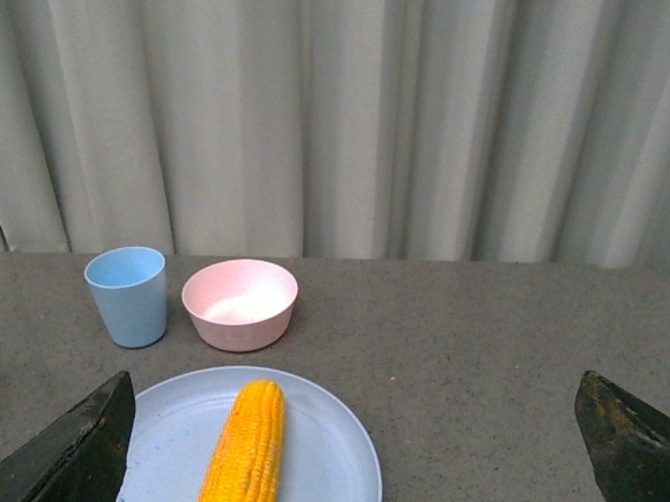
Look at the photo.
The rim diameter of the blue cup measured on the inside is 73 mm.
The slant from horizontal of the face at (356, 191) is 87°.
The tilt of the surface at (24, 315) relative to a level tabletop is 0°.
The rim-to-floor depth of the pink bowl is 44 mm.
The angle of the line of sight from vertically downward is 62°.
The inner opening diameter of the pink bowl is 114 mm.
